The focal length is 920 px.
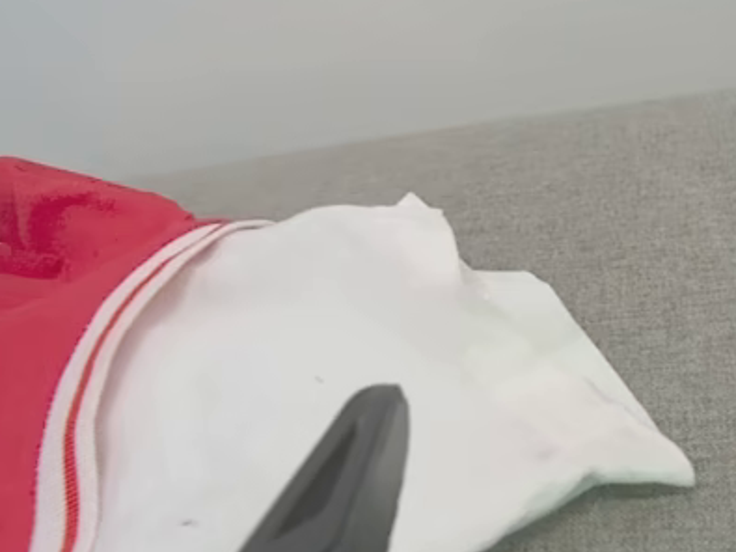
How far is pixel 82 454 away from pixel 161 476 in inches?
0.80

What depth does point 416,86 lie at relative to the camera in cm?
51.8

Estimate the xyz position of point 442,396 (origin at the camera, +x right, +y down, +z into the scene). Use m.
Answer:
(0.015, 0.024, 0.185)

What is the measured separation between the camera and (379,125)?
0.54m

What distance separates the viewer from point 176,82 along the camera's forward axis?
547mm

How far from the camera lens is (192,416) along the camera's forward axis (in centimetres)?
19.6

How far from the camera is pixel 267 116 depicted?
54.8 cm

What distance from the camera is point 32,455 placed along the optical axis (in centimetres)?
20.9

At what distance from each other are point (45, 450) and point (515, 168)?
6.41 inches

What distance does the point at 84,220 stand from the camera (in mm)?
277

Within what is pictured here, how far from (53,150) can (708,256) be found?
0.45 metres

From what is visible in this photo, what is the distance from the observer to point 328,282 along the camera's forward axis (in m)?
0.21

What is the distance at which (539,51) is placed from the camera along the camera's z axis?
1.616 feet

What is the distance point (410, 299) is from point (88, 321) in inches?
3.10

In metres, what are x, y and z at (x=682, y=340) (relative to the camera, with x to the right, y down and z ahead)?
(0.073, 0.015, 0.206)

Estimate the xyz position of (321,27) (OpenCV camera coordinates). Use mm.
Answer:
(-24, -134, 511)
